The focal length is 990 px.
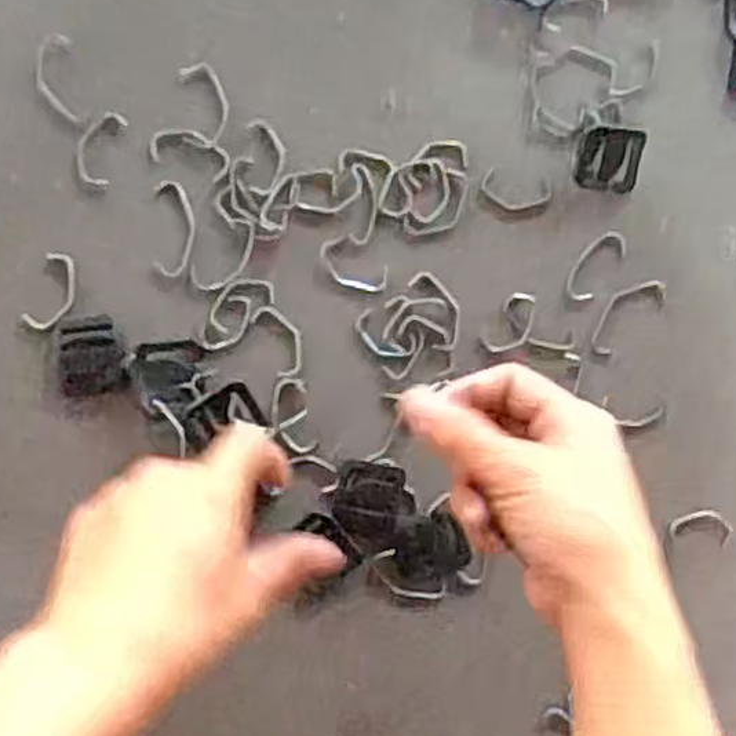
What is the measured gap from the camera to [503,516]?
0.367 m

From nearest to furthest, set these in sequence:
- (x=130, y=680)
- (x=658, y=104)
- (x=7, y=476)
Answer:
(x=130, y=680) → (x=7, y=476) → (x=658, y=104)

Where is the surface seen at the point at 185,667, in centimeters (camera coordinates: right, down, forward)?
(-6.2, 10.1, 33.6)

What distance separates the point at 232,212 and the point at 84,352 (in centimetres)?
9.0

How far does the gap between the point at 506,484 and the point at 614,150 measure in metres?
0.195

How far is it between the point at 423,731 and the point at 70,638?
0.206 meters

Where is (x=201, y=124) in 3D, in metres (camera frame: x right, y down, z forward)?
(-0.075, -0.110, 0.450)

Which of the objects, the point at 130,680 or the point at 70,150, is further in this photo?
the point at 70,150

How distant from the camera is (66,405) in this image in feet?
1.438

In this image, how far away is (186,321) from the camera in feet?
1.464

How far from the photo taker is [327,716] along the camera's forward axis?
46.1 centimetres

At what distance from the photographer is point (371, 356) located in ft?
1.512

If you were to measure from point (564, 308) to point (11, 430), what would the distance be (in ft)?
0.850

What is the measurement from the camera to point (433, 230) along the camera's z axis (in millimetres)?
465

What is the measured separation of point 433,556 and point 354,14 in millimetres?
255

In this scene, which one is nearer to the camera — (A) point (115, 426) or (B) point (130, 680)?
(B) point (130, 680)

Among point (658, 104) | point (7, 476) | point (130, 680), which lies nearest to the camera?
point (130, 680)

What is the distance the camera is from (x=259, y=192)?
1.483 ft

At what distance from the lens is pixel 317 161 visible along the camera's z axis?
17.94 inches

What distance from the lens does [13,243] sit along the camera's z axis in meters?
0.435

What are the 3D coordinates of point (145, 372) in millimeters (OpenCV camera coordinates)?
(-99, 2, 442)

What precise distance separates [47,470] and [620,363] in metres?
0.271

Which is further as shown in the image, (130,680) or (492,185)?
(492,185)
